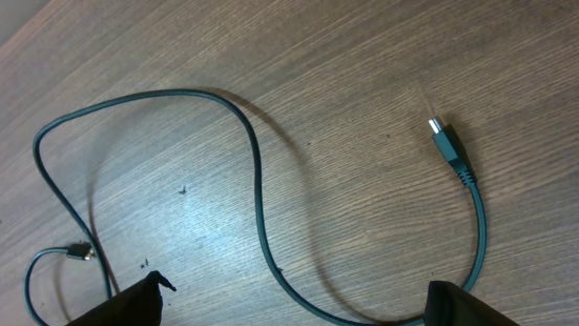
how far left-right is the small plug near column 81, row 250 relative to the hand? Left: 23.7 centimeters
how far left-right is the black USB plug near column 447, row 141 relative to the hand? Right: 9.7 centimeters
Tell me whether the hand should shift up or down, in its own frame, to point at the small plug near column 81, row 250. Down
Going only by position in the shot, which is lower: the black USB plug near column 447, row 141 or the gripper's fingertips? The gripper's fingertips
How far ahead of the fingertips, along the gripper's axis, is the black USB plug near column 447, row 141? 14.1 centimeters
